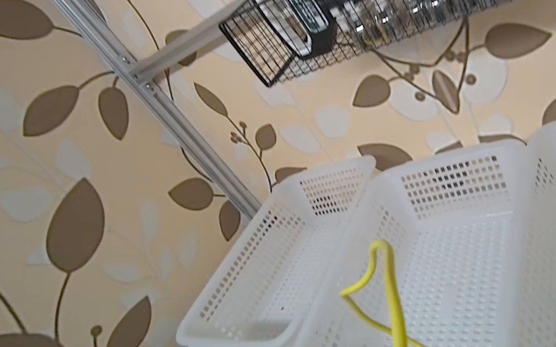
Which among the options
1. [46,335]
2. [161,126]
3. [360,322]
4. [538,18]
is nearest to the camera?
[538,18]

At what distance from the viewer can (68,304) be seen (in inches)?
32.74

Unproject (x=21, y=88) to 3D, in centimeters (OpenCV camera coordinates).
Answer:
(-40.9, -14.0, 83.9)

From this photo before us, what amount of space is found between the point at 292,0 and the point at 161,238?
24.83 inches

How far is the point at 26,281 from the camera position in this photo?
2.640 feet

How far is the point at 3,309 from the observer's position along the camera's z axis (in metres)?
0.783

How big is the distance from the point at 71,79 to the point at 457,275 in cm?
76.8

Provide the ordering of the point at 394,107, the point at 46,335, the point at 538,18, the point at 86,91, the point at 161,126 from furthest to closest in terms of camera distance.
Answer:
the point at 161,126
the point at 86,91
the point at 46,335
the point at 394,107
the point at 538,18

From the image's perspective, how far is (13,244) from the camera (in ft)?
2.628

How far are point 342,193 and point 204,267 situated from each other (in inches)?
14.58

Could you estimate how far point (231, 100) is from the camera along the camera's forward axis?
84.8 cm

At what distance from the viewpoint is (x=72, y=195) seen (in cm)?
85.8

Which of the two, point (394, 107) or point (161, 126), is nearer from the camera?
point (394, 107)

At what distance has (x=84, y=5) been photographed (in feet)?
2.906

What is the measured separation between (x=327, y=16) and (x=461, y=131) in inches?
12.07

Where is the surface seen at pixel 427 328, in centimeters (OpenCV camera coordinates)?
(19.3, 18.9, 49.6)

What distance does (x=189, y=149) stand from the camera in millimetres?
992

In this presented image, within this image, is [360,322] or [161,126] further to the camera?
[161,126]

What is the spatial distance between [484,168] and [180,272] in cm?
67.4

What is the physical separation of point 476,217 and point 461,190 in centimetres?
4.5

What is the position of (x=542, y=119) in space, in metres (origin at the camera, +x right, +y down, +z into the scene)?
(0.381, -0.072, 0.504)

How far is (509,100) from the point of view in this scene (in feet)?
1.688

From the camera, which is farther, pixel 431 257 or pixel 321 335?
pixel 431 257
